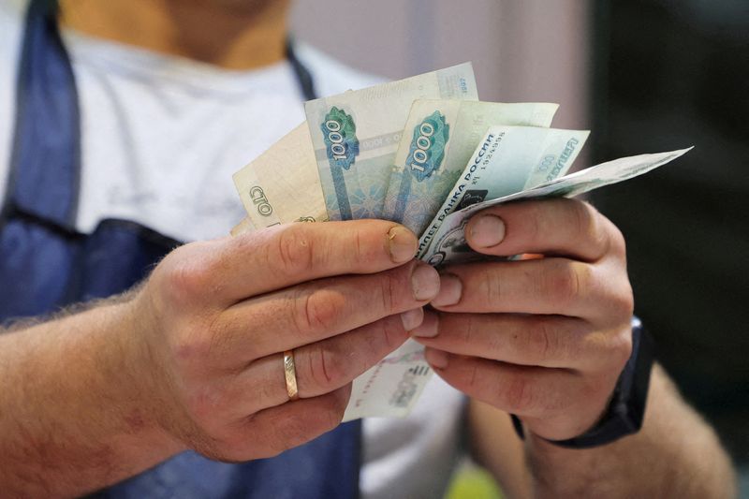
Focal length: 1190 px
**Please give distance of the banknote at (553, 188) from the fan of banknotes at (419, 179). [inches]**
2.2 inches

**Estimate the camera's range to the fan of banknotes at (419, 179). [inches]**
18.9 inches

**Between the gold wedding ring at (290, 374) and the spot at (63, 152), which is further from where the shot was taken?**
The spot at (63, 152)

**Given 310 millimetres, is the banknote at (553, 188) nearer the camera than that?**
No

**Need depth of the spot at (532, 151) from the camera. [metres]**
0.493 metres

